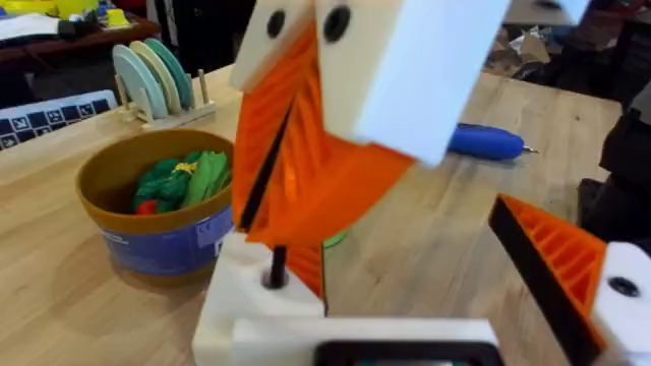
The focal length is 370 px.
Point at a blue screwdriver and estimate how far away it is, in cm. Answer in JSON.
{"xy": [486, 142], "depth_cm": 54.0}
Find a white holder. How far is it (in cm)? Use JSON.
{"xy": [132, 111], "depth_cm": 59.7}
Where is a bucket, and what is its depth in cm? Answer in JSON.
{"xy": [164, 245], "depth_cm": 29.4}
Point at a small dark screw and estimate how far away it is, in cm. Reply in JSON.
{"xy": [623, 285], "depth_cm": 9.2}
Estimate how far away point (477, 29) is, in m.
0.103
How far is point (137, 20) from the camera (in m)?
1.459
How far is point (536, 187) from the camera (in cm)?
51.3
